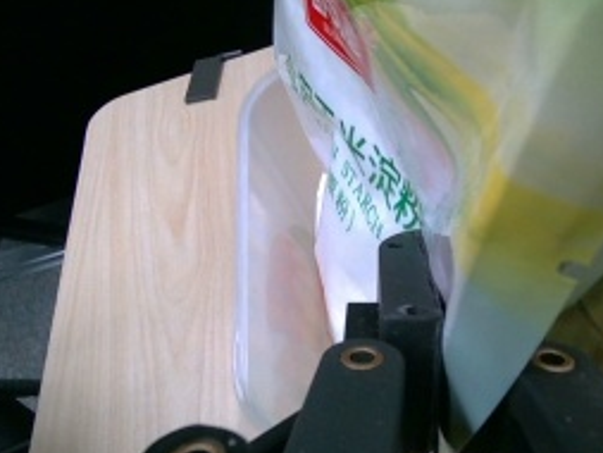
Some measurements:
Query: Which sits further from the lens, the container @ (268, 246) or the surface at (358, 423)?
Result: The container @ (268, 246) is the more distant one.
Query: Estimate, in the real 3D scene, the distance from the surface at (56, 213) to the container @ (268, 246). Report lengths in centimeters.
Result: 114.9cm or so.
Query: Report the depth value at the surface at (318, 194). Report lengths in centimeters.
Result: The surface at (318, 194) sits about 20.9cm away.
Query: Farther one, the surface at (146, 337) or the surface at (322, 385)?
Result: The surface at (146, 337) sits farther back.
